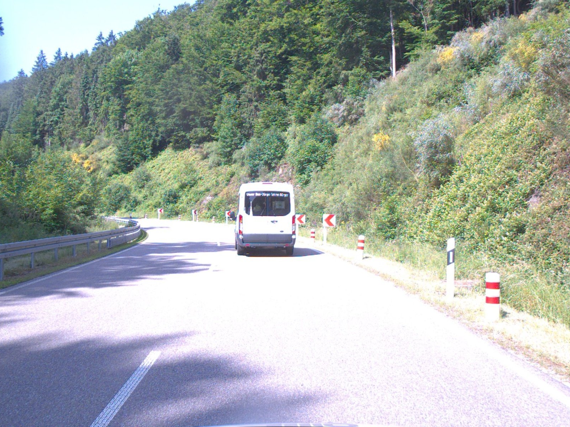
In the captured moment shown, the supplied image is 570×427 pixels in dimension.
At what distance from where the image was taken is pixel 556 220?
1239 centimetres

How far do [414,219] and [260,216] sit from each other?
7771 mm

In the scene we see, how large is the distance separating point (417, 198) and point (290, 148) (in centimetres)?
4611

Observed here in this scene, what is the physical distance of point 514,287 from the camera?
36.1ft

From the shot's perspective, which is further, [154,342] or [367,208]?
[367,208]

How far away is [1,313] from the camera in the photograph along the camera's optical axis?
874 cm

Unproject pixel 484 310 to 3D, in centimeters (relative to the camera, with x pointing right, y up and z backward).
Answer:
(305, -141, -882)

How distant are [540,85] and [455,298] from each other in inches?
393

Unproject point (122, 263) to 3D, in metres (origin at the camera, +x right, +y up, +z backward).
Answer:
(-4.85, -1.43, -17.09)

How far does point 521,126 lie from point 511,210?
531 centimetres

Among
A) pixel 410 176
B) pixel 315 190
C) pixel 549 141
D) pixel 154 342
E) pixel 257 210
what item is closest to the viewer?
pixel 154 342

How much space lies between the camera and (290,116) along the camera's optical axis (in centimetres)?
7794

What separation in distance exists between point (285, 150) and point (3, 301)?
61.6m

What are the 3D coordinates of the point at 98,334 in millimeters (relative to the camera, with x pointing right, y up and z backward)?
(-2371, -1460, -7288)

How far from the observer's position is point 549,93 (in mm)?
16832

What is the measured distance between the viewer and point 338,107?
221 feet

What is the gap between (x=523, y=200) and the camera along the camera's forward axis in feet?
49.2

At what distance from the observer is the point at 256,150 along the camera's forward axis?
71896mm

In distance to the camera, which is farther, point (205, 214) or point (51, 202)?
point (205, 214)

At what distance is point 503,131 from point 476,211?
4.78 meters

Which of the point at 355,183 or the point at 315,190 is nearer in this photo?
the point at 355,183

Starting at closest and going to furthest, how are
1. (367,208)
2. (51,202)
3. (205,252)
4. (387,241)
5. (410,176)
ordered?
(205,252) < (387,241) < (410,176) < (51,202) < (367,208)

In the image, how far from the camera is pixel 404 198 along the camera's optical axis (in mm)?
26667
